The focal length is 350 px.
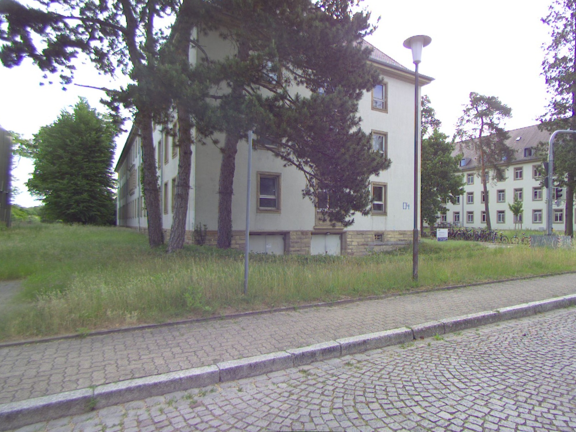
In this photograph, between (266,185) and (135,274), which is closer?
(135,274)

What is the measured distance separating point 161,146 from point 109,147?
1049 inches

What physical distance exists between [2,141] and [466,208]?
225 ft

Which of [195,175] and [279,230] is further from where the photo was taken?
[279,230]

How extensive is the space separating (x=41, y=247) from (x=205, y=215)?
7158 mm

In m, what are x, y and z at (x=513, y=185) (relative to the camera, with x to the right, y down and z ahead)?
(38.35, -4.93, 58.17)

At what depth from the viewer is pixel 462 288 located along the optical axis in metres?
7.57

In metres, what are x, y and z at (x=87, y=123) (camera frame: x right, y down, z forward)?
(-24.33, -10.77, 44.63)

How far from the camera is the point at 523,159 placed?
5667cm

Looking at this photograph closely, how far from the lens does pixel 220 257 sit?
10787 millimetres

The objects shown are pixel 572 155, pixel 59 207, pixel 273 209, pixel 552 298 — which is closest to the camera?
pixel 552 298

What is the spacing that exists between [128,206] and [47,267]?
44.5m

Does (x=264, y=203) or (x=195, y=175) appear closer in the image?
(x=195, y=175)

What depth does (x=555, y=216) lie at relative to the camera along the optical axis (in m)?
52.5

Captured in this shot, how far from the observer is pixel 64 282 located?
639 cm

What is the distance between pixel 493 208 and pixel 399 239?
45.7 meters

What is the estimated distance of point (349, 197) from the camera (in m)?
13.9

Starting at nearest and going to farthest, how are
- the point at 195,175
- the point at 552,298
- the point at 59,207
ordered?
1. the point at 552,298
2. the point at 195,175
3. the point at 59,207

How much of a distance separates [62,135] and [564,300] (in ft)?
166

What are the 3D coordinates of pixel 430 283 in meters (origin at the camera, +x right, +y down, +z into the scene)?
(3.14, 1.43, 7.63)

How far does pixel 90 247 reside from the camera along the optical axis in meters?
13.5

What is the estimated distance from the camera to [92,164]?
45681 mm

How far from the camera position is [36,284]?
649cm
